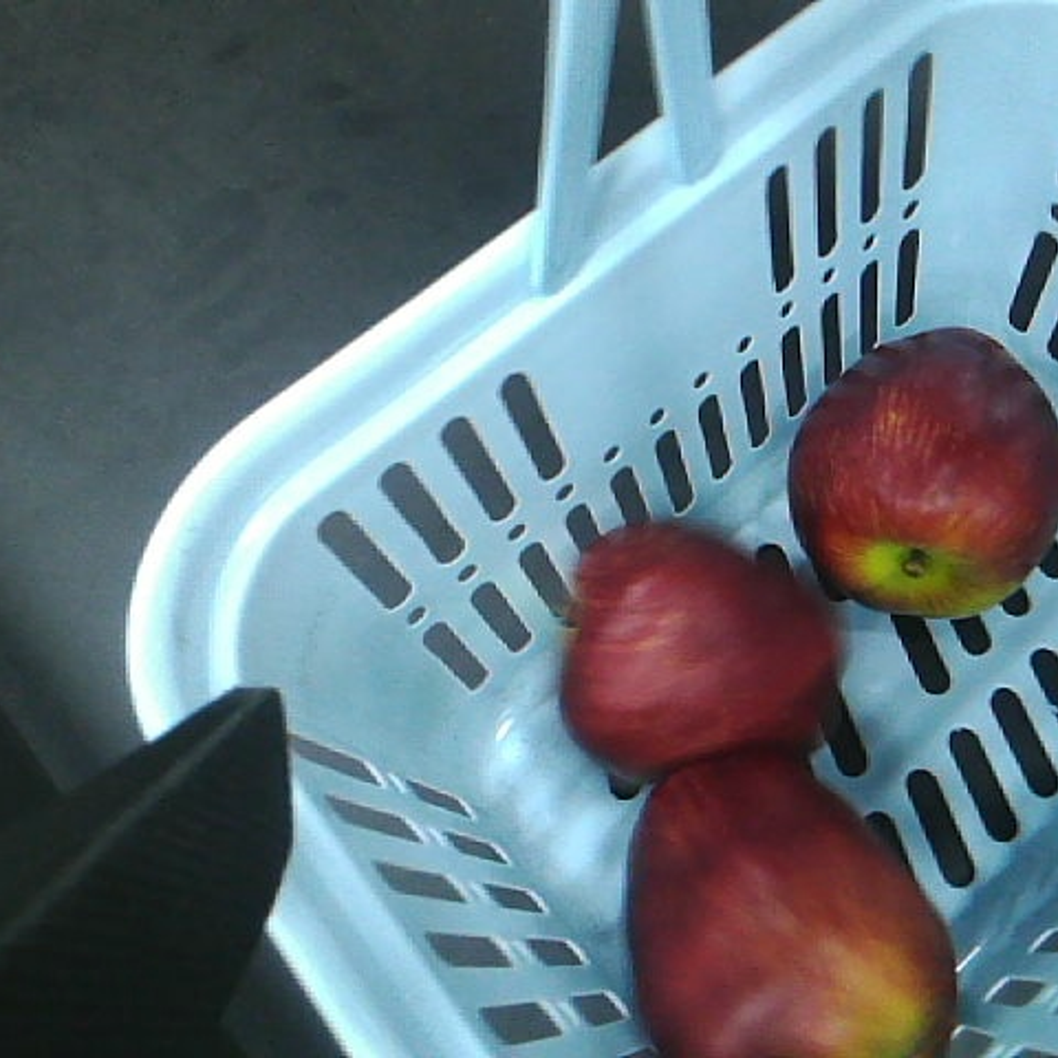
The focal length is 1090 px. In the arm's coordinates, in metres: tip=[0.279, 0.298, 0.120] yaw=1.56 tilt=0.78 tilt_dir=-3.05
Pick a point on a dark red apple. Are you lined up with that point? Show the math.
Dark red apple: pixel (783, 935)
Where the gripper would land if lowered straight down: (733, 865)
Offset right in the image ~ 0.011 m
Offset up in the image ~ -0.014 m
Image right, in the arm's axes = (cos(yaw), sin(yaw)) = (cos(1.56), sin(1.56)) = (0.011, 1.000)
Image up, in the arm's axes = (-sin(yaw), cos(yaw)) = (-1.000, 0.011)
Move = offset right * image right + offset up * image up = 0.011 * (0.011, 1.000) + (-0.014) * (-1.000, 0.011) = (0.014, 0.011) m
New position = tip + move = (0.279, 0.298) + (0.014, 0.011) = (0.293, 0.309) m
Distance to move = sqrt(0.014**2 + 0.011**2) = 0.018 m
Lined up (within 0.02 m)? 0.018 < 0.02, so yes
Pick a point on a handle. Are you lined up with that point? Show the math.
Handle: pixel (567, 100)
Where the gripper would land if lowered straight down: (733, 865)
Offset right in the image ~ -0.022 m
Offset up in the image ~ 0.110 m
Image right, in the arm's axes = (cos(yaw), sin(yaw)) = (cos(1.56), sin(1.56)) = (0.011, 1.000)
Image up, in the arm's axes = (-sin(yaw), cos(yaw)) = (-1.000, 0.011)
Move = offset right * image right + offset up * image up = -0.022 * (0.011, 1.000) + 0.110 * (-1.000, 0.011) = (-0.110, -0.021) m
New position = tip + move = (0.279, 0.298) + (-0.110, -0.021) = (0.169, 0.277) m
Distance to move = sqrt((-0.110)**2 + (-0.021)**2) = 0.112 m
Lined up (within 0.02 m)? 0.112 >= 0.02, so no
